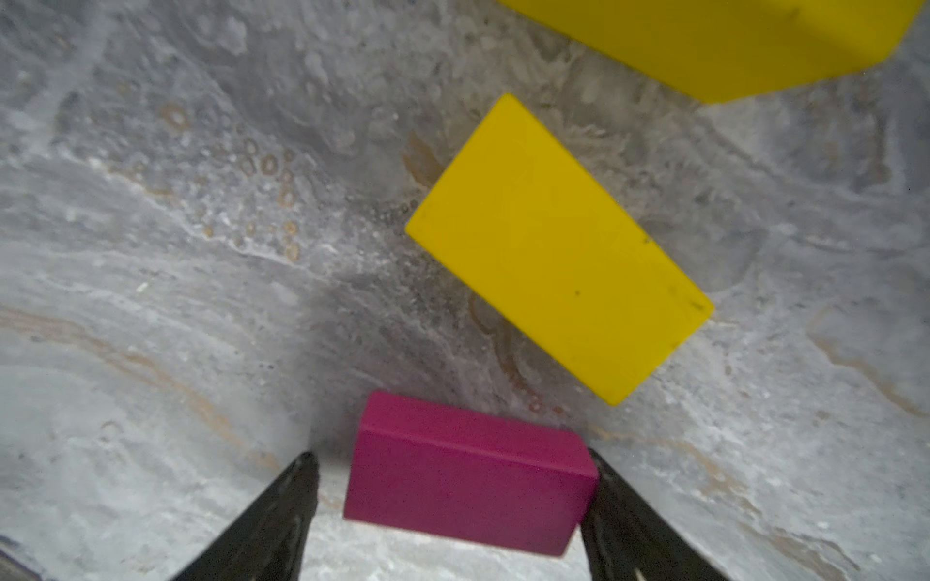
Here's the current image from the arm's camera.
What is the separation between the fingertips and the magenta block at pixel 467,483, in centimeters? Just the number.
=> 1.4
